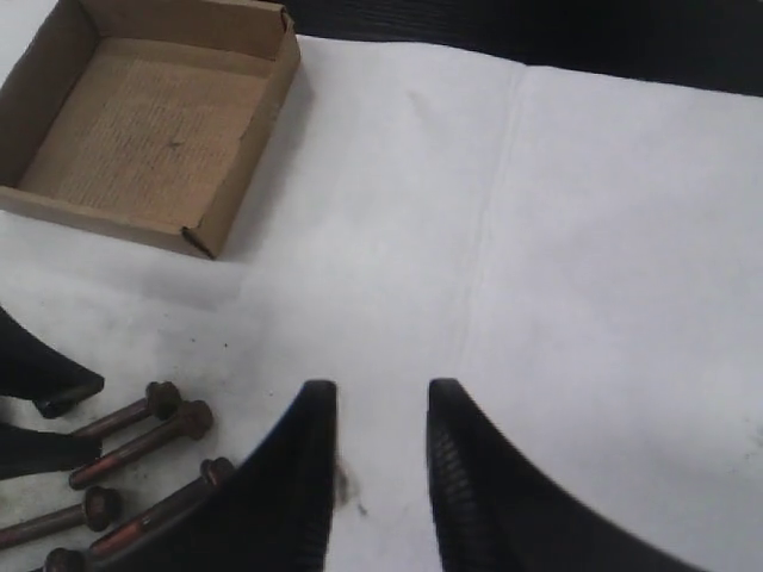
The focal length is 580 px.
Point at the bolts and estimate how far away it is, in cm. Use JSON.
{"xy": [132, 420], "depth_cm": 29.5}
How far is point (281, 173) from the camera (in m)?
0.353
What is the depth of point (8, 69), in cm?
41.2
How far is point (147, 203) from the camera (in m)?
0.354
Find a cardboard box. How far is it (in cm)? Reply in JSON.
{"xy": [244, 156], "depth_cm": 33.6}
